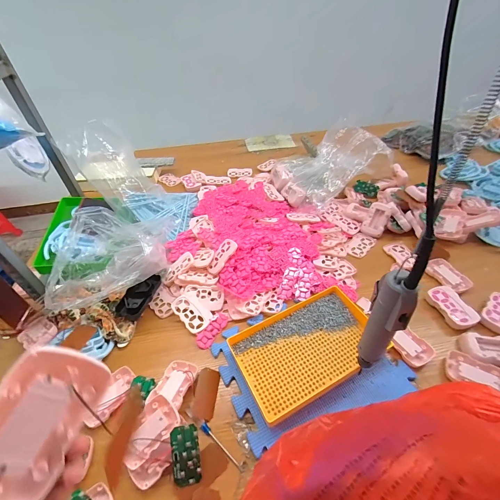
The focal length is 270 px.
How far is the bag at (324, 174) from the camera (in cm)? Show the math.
Endpoints: (281, 195), (382, 140)
True size ≈ 35.2 cm
Size in the image = √((382 - 281)² + (195 - 140)²) = 115 px
Depth = focal length × true size / size in the image = 270 × 35.2 / 115 = 82.6 cm
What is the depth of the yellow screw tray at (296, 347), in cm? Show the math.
Endpoints: (244, 378), (367, 316)
True size ≈ 24.6 cm
Size in the image = √((367 - 244)² + (378 - 316)²) = 138 px
Depth = focal length × true size / size in the image = 270 × 24.6 / 138 = 48.1 cm
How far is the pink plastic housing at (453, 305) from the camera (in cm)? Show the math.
Endpoints: (431, 289), (471, 327)
True size ≈ 11.1 cm
Size in the image = √((471 - 431)² + (327 - 289)²) = 55 px
Depth = focal length × true size / size in the image = 270 × 11.1 / 55 = 54.5 cm
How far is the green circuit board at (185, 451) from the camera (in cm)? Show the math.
Endpoints: (183, 425), (188, 486)
True size ≈ 8.5 cm
Size in the image = √((188 - 183)² + (486 - 425)²) = 61 px
Depth = focal length × true size / size in the image = 270 × 8.5 / 61 = 37.6 cm
